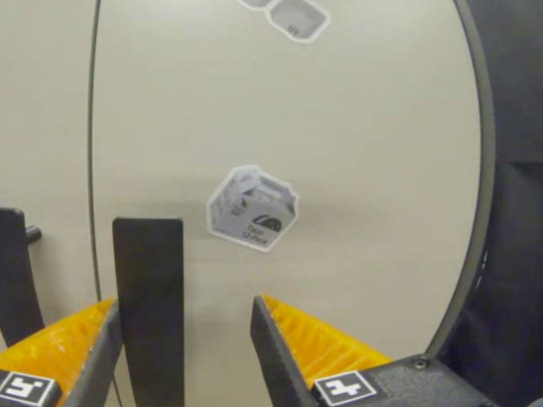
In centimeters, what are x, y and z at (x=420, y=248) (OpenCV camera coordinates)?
(10.3, 3.5, 19.9)

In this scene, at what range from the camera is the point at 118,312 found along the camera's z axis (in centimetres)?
13.1

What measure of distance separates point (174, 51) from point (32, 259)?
154mm

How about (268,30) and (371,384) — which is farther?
(268,30)

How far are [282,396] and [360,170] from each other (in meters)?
0.134

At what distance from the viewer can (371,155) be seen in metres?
0.176

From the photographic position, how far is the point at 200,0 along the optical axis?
0.138 meters

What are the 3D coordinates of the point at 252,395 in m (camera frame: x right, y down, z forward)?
(-0.002, 0.162, 0.198)

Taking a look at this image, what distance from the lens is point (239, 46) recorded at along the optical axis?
5.82 inches

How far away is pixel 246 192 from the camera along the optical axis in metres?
0.163

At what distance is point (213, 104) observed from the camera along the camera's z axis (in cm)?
15.1

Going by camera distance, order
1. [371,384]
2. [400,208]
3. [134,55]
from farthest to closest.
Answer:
1. [400,208]
2. [134,55]
3. [371,384]

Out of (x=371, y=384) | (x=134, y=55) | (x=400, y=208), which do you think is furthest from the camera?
(x=400, y=208)

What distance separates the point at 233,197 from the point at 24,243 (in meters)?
0.106

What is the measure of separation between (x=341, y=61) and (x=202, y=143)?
3.80 inches

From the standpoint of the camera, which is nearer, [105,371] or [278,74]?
[105,371]

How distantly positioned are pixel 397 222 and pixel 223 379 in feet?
0.529

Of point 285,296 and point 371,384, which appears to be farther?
point 285,296

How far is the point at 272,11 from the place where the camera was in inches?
5.84

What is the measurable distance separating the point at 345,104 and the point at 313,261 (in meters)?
0.100

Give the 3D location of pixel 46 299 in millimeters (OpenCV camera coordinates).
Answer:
(-128, 70, 147)

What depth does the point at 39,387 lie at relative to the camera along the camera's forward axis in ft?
0.178

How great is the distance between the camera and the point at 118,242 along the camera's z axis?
127 mm
